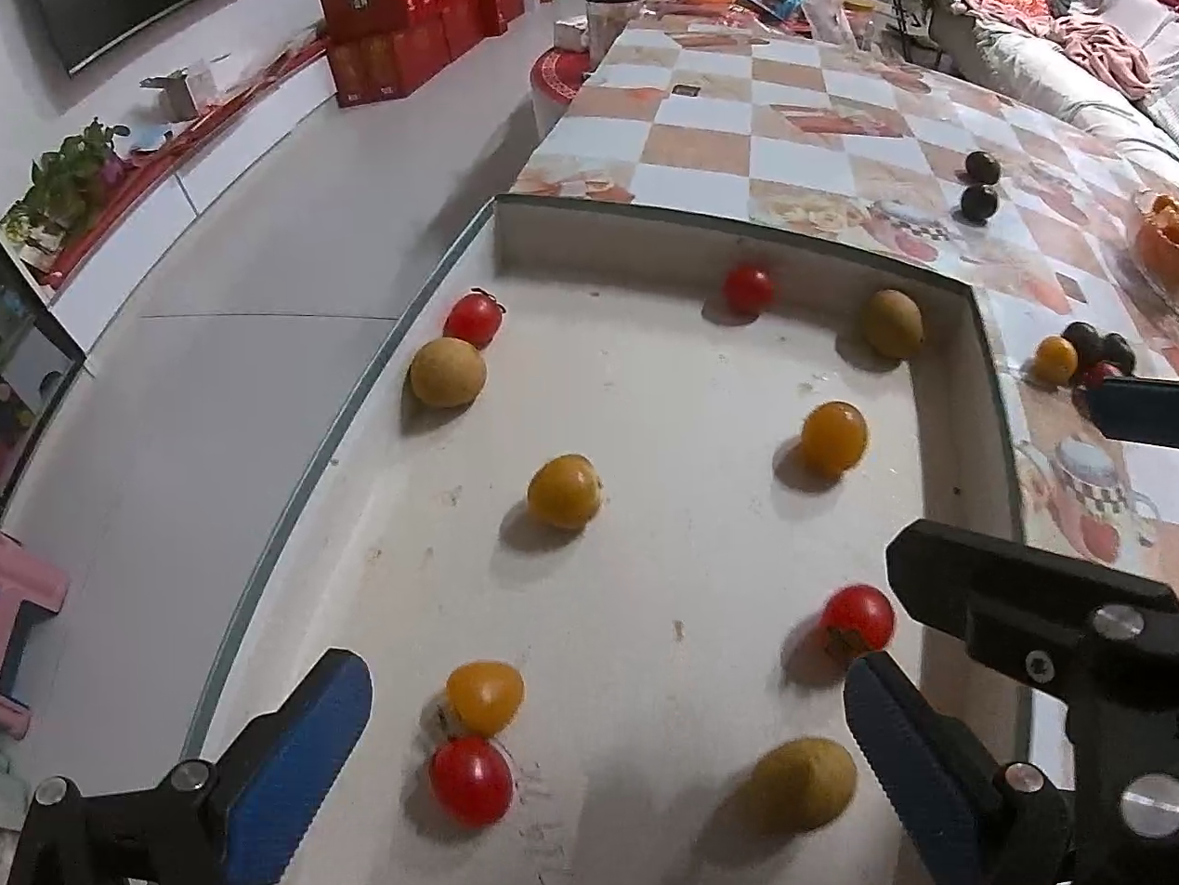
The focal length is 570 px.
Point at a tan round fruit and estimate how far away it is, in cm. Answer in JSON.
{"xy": [448, 372], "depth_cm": 18.7}
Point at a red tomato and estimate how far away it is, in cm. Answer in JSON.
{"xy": [468, 771], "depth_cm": 12.2}
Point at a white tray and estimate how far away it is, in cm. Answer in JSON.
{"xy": [659, 644], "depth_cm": 15.7}
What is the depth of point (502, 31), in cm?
206.6
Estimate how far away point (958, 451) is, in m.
0.187
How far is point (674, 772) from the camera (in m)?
0.138
